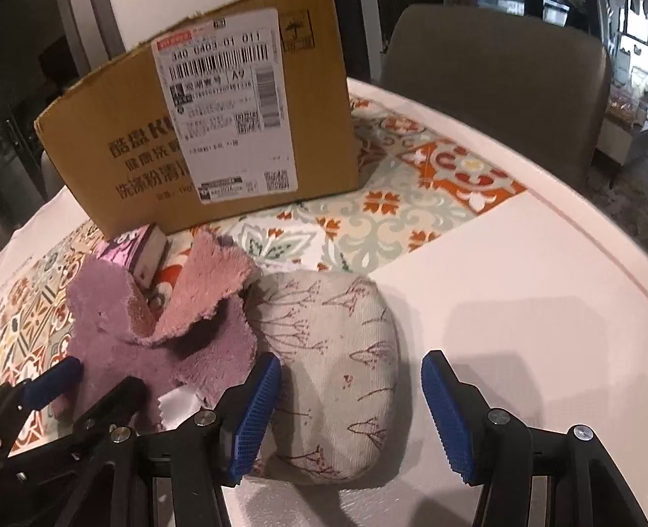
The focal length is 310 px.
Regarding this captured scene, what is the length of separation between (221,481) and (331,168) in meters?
0.188

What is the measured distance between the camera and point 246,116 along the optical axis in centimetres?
16.7

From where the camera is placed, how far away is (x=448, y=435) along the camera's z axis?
3.02 inches

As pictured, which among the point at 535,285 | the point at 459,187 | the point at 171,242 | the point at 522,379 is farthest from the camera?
the point at 171,242

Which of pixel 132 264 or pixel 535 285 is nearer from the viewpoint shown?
pixel 535 285

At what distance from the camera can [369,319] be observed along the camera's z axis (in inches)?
4.70

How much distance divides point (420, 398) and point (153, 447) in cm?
10.7

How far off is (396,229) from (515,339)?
0.324 feet

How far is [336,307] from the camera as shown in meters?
0.131

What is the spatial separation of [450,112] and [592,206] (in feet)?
0.793

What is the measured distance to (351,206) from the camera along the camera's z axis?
21.2cm

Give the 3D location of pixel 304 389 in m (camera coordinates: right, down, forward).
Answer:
(-0.008, 0.049, 0.113)

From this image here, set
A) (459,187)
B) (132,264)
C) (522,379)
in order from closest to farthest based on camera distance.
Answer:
(522,379) < (132,264) < (459,187)

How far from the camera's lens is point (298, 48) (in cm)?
13.8

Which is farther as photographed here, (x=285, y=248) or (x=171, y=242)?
(x=171, y=242)

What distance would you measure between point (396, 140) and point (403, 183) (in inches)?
2.81

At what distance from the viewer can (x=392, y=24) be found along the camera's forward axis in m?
1.867

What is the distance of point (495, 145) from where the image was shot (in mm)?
228

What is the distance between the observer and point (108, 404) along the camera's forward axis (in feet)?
0.359

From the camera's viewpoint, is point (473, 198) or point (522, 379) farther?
point (473, 198)

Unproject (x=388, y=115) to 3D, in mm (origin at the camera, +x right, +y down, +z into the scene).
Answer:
(68, -165, 307)

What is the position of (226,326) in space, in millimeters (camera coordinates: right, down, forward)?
(-44, 28, 131)

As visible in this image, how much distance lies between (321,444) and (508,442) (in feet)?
0.205
